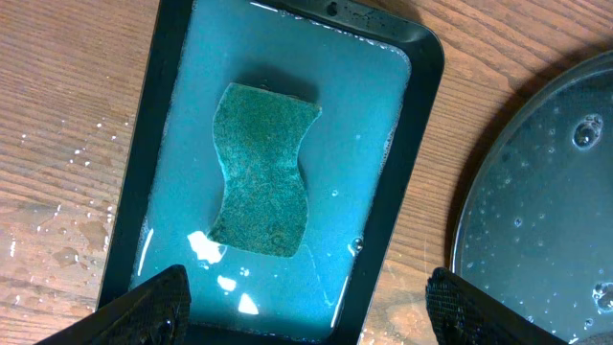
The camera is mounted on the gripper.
How far left/right must the TCP travel to sit in line with the green sponge? Give it in centimeters.
3.1 cm to the left.
My fingers vs the teal rectangular tray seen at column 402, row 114: how far apart, left to right? Give it in centimeters.
7.6 cm to the right.
How far does the arm still need to advance before the fingertips are even with the green sponge? Give it in centimeters.
Roughly 12.9 cm.
How far forward along the gripper's pointing direction does the teal rectangular tray sit relative to the gripper's fingertips? Give it in centimeters.
Roughly 17.3 cm.
